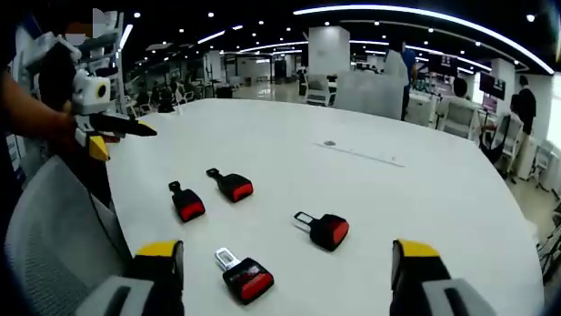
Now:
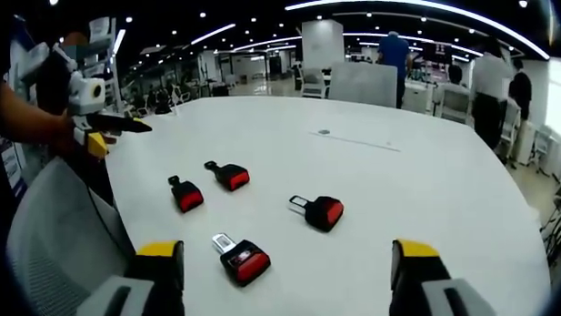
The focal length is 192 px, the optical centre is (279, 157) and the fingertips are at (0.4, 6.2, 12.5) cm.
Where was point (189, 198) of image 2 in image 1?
[190, 207]
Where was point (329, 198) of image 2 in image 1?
[335, 216]
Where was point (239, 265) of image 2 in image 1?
[243, 285]
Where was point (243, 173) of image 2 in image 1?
[247, 184]
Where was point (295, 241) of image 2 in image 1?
[300, 260]
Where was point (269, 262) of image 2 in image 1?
[273, 282]
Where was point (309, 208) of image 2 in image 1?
[314, 226]
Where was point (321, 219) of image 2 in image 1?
[326, 238]
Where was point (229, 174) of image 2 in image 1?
[232, 185]
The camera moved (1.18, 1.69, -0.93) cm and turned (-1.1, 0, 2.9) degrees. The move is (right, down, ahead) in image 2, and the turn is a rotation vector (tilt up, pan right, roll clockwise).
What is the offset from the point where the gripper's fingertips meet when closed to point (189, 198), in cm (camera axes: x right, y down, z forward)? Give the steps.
Match in image 1: (190, 207)
Lens distortion: too large to triangulate
Estimated depth ≈ 30.9 cm
Right of the camera ≈ -16.1 cm
Down from the camera ≈ 7.1 cm
Offset = (right, down, depth) − fingertips = (-16.1, 7.1, 30.9) − (0.4, 6.2, 12.5) = (-16.5, 0.9, 18.4) cm
If I closed now, would that point be between the fingertips? no
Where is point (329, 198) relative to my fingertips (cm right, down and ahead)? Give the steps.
Match in image 1: (335, 216)
Lens distortion: too large to triangulate
Estimated depth ≈ 28.5 cm
Right of the camera ≈ 7.7 cm
Down from the camera ≈ 6.2 cm
Offset = (right, down, depth) − fingertips = (7.7, 6.2, 28.5) − (0.4, 6.2, 12.5) = (7.3, 0.0, 16.0) cm
If I closed now, would that point be between the fingertips? no
